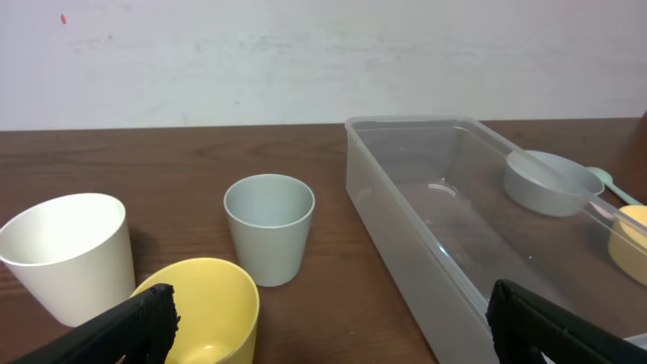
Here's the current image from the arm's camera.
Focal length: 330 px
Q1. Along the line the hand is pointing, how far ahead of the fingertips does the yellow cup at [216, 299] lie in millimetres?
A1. About 101mm.

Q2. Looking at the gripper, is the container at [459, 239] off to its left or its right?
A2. Right.

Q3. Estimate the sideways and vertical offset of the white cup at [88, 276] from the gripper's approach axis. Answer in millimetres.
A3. Left by 166mm / down by 87mm.

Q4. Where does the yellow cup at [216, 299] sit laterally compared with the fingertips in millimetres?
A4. Left by 77mm.

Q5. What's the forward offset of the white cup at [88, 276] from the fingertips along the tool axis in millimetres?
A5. About 104mm.

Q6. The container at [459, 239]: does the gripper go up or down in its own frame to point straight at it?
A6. Down.

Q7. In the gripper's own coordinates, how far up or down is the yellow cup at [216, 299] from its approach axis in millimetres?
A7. Down by 105mm.

